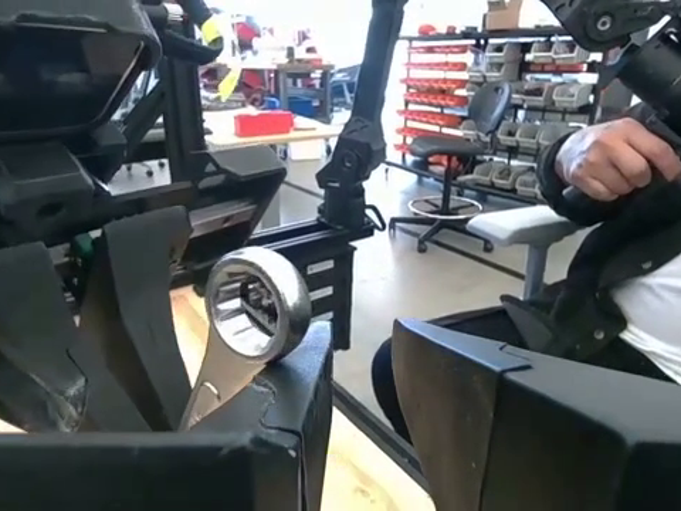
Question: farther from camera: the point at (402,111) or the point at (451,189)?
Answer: The point at (402,111)

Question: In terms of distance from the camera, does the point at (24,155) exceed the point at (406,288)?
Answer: No

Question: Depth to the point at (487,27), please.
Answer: Approx. 3.49 meters

